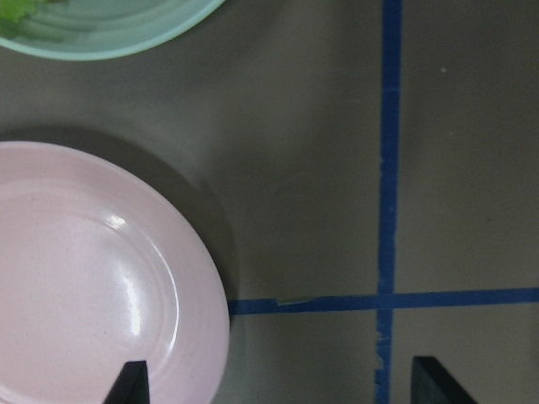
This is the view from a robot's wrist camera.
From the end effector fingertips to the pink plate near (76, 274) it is 141 millimetres.
